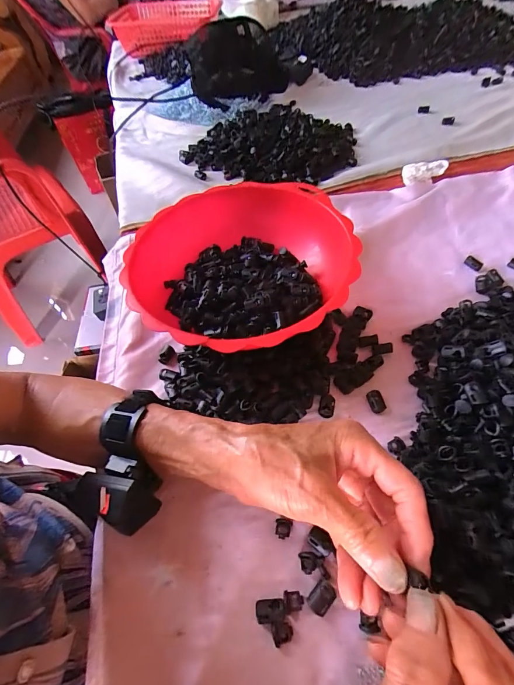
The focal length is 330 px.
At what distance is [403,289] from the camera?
40.0cm

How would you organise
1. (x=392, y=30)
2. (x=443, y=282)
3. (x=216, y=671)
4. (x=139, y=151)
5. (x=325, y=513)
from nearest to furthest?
(x=325, y=513), (x=216, y=671), (x=443, y=282), (x=139, y=151), (x=392, y=30)

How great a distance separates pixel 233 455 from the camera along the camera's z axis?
196 mm

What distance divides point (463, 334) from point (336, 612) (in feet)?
0.840

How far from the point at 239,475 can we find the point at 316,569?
0.115 m

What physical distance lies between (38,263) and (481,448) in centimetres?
140.5

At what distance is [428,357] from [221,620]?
28.6cm

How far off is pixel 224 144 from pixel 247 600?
63.6 centimetres

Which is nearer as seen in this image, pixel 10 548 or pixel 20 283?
pixel 10 548

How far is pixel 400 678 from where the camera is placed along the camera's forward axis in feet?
0.427

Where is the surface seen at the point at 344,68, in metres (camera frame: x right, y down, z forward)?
(0.198, -0.621, 0.757)

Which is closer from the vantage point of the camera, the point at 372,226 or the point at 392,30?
the point at 372,226

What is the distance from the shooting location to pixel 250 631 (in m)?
0.228

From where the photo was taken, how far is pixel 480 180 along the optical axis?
0.493 m

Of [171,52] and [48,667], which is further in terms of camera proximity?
[171,52]

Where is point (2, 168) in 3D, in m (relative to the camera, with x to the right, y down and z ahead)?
(-0.538, -0.368, 0.705)

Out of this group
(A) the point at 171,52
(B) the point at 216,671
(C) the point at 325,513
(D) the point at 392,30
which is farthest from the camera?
(A) the point at 171,52

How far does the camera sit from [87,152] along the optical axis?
139.6cm

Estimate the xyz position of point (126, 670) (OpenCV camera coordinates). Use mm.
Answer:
(-86, 217, 221)

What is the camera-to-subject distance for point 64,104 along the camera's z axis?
1288mm

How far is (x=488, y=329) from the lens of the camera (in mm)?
325

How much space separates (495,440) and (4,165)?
96.5cm

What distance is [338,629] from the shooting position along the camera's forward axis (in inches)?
8.81
